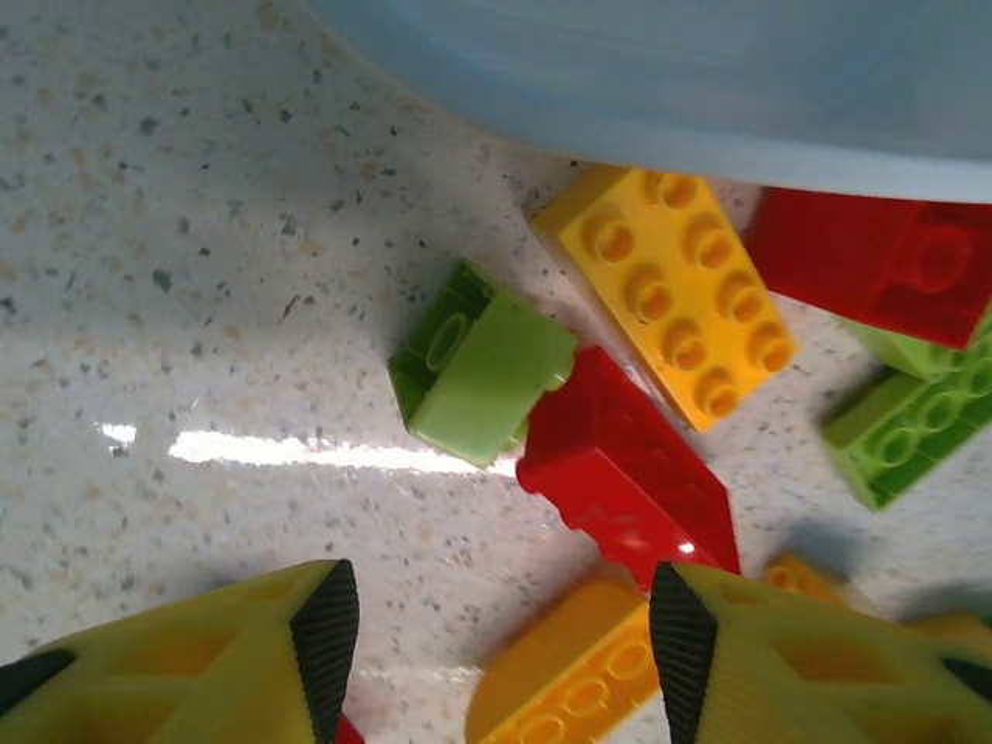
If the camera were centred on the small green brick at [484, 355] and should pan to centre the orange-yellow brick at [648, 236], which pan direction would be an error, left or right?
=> left
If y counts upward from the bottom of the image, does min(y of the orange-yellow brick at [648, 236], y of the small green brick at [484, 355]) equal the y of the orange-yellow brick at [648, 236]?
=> no
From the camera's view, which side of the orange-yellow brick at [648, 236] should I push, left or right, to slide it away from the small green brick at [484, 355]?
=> left
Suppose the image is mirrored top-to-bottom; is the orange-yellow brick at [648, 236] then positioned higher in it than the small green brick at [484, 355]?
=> no
